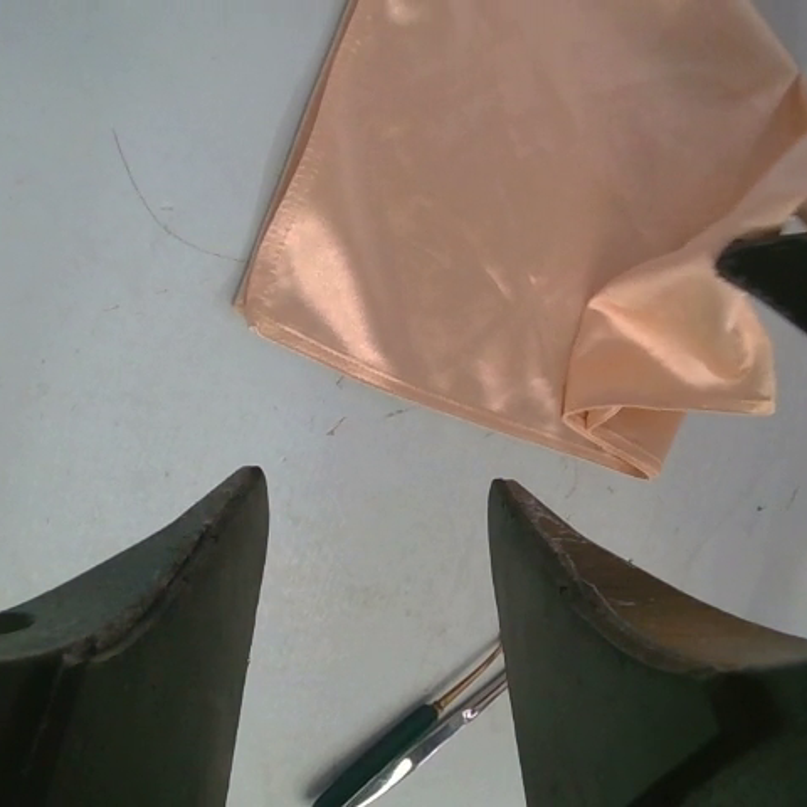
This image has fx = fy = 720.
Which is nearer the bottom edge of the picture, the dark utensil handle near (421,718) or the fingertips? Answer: The dark utensil handle near (421,718)
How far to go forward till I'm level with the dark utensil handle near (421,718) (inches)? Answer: Approx. 1.5 in
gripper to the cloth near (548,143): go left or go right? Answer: Right
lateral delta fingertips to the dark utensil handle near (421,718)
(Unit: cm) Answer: Right 2.3 cm
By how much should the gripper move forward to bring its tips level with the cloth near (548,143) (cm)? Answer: Approx. 22.1 cm
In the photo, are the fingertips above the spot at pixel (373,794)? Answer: Yes
